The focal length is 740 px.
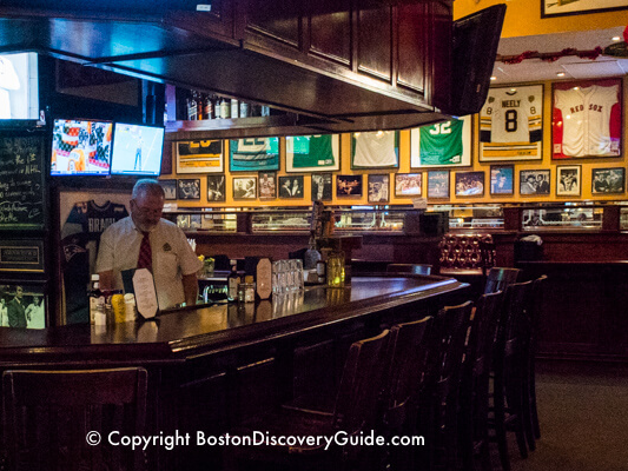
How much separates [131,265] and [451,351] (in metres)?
2.15

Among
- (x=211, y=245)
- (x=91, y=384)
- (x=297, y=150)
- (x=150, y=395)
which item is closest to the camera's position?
(x=91, y=384)

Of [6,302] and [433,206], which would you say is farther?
[433,206]

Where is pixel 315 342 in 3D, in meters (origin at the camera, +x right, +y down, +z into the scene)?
(0.00, 0.52, 3.62)

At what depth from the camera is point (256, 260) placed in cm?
486

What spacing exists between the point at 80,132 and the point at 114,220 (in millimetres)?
874

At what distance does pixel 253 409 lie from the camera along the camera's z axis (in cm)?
317

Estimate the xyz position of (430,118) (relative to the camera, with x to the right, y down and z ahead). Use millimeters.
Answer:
(879, -888, 5670)

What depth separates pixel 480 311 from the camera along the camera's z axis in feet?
12.1

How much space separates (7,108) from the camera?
455cm

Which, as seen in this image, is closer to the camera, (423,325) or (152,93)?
(423,325)

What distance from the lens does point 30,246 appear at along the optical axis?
501 cm

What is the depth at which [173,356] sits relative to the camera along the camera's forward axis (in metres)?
2.49

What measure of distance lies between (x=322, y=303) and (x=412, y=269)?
2868 mm

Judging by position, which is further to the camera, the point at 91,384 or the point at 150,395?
the point at 150,395

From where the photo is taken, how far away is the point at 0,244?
5.12 metres

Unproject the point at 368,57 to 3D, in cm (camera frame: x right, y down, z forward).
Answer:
(30, -100, 417)

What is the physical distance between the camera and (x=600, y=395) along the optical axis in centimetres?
635

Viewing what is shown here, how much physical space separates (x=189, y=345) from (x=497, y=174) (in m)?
9.45

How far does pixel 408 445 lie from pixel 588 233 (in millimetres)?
5692

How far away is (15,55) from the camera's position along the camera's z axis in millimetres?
4506

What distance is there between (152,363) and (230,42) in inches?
50.7

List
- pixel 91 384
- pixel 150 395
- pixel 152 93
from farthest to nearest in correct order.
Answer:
pixel 152 93
pixel 150 395
pixel 91 384
